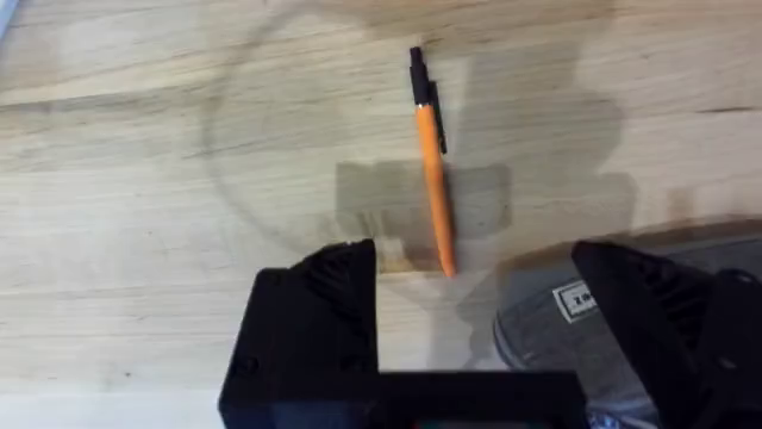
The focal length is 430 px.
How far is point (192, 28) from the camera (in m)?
0.265
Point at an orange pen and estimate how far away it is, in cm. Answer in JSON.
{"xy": [424, 87], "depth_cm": 25.5}
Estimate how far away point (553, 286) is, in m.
0.257
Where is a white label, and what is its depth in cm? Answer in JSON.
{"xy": [575, 299], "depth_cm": 24.6}
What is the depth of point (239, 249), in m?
0.305
